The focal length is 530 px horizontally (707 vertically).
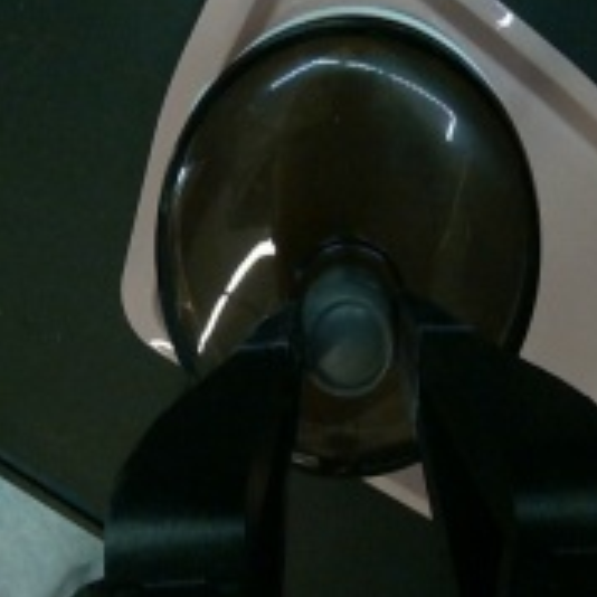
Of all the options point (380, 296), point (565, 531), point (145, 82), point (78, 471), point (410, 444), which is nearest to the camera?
point (565, 531)

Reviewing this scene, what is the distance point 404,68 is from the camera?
135 millimetres

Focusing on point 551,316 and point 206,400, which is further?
point 551,316

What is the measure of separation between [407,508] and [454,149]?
16.5 centimetres

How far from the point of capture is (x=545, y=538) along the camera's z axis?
71 mm

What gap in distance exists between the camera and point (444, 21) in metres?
0.184

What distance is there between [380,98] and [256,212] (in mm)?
41

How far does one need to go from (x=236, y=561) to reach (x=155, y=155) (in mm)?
160

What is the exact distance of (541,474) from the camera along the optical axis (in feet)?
0.236

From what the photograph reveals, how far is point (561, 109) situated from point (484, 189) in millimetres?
73

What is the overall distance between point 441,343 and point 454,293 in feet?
0.149

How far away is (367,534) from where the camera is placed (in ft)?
0.889

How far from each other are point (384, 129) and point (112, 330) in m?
0.154

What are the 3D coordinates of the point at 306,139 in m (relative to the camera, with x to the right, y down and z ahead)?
(0.002, -0.032, 0.141)

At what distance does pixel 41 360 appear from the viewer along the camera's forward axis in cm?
25.0

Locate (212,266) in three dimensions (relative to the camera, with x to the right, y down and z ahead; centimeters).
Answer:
(-2.5, -0.7, 15.5)

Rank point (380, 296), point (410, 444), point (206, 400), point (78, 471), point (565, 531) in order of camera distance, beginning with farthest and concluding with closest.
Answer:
point (78, 471)
point (410, 444)
point (380, 296)
point (206, 400)
point (565, 531)

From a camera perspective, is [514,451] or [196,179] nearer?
[514,451]

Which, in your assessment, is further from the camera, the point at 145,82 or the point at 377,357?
the point at 145,82

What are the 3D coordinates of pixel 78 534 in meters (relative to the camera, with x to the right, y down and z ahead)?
(-0.116, 0.093, 0.287)

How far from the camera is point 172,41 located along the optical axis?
196 millimetres

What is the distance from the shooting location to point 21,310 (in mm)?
241

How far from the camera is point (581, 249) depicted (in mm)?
210
